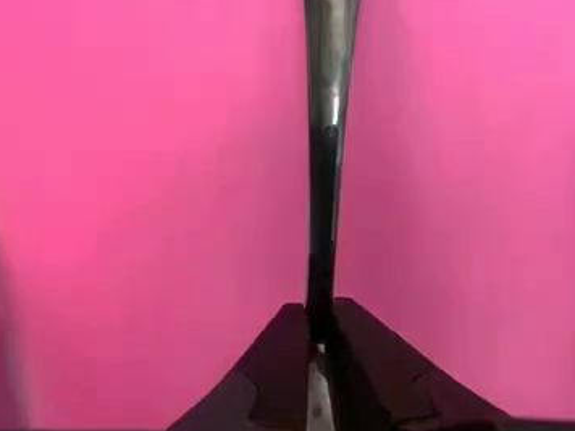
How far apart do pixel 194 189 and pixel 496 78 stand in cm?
6.7

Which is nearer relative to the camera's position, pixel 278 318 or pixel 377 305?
pixel 278 318

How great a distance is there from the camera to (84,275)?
0.133 metres

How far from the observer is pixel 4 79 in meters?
0.128

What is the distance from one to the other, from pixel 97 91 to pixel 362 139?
63mm

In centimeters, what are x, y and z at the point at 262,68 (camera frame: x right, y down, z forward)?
(-0.5, -3.1, 11.2)

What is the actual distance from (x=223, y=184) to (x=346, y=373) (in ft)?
0.173

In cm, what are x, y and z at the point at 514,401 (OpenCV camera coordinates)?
(4.8, 4.0, 11.3)

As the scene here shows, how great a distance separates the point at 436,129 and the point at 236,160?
0.139 feet

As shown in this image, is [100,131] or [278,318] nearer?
[278,318]

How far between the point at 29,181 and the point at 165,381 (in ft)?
0.205

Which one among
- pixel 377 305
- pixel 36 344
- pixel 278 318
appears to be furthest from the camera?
pixel 36 344

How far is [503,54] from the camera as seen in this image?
101 millimetres

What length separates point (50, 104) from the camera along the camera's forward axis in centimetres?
12.6

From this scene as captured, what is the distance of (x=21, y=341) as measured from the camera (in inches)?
5.53

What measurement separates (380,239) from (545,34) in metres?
0.049

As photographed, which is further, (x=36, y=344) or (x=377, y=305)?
(x=36, y=344)

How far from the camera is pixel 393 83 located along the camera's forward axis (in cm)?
10.6

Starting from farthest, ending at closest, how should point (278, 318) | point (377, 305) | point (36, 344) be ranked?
point (36, 344) > point (377, 305) > point (278, 318)

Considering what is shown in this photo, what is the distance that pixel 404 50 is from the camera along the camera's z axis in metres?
0.104

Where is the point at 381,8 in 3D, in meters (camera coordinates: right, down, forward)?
(0.018, -0.039, 0.102)

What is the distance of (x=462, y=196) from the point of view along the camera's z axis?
10.8 centimetres

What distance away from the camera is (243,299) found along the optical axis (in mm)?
124
